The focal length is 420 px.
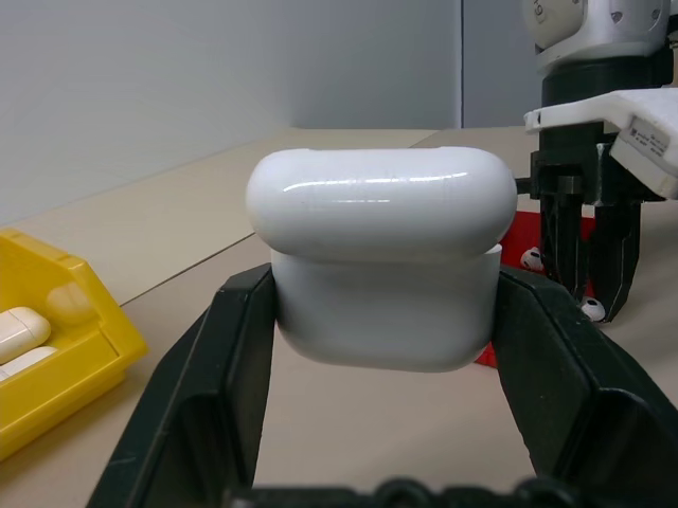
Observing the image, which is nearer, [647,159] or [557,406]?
[557,406]

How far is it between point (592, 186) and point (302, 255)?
0.16m

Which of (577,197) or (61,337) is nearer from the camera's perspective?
(577,197)

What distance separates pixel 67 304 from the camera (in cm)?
25.0

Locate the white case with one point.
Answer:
(381, 265)

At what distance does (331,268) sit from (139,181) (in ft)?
2.29

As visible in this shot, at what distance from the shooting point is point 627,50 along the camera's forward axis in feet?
0.62

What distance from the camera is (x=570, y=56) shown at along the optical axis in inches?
7.89

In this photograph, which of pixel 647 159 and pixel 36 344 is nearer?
pixel 647 159

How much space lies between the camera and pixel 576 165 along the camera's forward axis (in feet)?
0.62

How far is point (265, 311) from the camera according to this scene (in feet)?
0.29

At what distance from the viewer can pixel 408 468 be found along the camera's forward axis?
0.567 ft

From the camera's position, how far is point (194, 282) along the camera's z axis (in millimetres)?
347

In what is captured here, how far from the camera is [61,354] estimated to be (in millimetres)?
203

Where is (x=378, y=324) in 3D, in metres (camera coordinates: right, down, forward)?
(0.008, 0.014, 0.089)

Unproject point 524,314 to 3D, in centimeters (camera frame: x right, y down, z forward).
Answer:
(3.5, 1.1, 7.9)

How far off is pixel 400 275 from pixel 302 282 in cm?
2.0

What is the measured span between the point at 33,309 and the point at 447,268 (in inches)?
13.10
